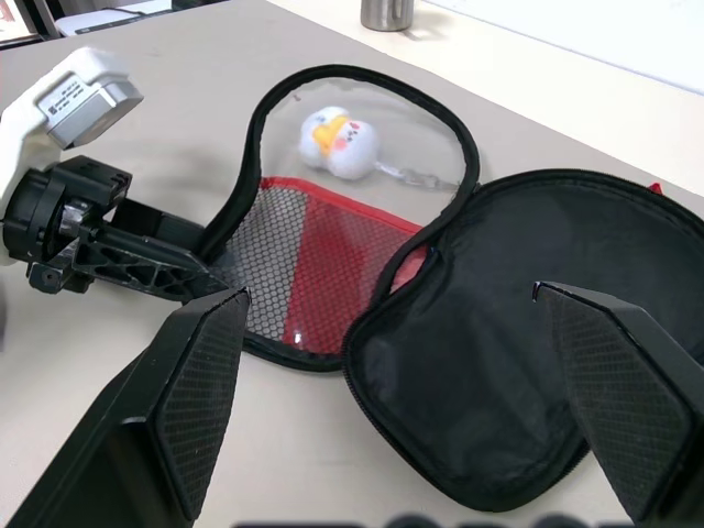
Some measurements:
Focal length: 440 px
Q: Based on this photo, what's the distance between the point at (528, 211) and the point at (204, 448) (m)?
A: About 0.279 metres
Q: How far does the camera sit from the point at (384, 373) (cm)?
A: About 22.1 centimetres
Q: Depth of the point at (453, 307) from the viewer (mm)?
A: About 248 millimetres
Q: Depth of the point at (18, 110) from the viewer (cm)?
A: About 18.7 centimetres
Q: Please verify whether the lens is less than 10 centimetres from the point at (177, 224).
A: No
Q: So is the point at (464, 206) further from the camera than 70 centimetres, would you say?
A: No
